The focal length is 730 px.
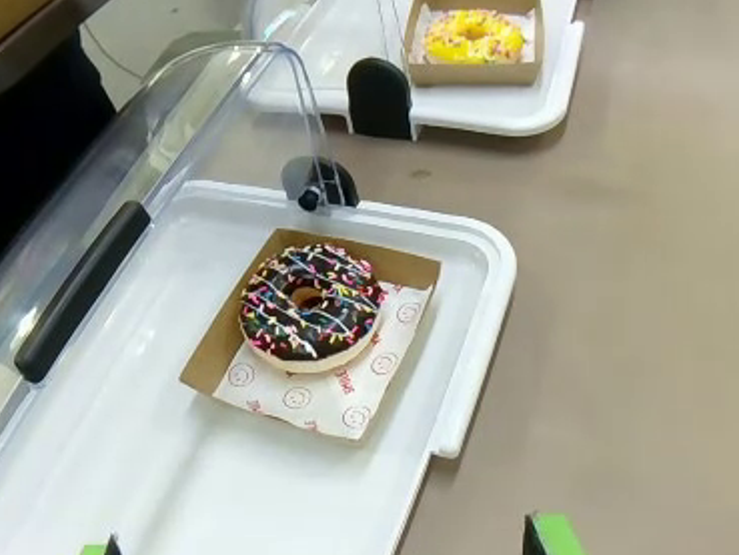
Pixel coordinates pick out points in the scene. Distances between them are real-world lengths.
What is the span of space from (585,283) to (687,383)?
0.10 m

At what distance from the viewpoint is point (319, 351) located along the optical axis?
1.485 ft

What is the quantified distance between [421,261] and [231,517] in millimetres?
211

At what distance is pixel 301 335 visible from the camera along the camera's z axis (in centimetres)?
45.4

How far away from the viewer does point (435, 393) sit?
1.449 feet

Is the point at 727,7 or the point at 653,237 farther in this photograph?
the point at 727,7

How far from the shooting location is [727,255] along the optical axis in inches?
19.73

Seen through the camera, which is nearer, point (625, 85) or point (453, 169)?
point (453, 169)

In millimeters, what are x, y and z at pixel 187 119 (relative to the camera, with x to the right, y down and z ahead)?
(-98, -87, 382)

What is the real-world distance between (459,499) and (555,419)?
3.16 inches

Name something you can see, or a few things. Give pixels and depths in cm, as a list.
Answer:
- sprinkled donut [311,303]: 46.7 cm

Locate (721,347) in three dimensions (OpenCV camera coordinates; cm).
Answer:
(24.0, 4.4, 45.3)

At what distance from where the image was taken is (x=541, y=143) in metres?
0.60

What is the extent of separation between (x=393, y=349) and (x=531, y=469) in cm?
11.5

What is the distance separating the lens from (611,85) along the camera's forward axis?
2.106ft

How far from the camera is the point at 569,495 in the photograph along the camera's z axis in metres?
0.41

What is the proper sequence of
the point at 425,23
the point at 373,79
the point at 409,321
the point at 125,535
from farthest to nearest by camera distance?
the point at 425,23
the point at 373,79
the point at 409,321
the point at 125,535

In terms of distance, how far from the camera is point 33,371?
0.865ft
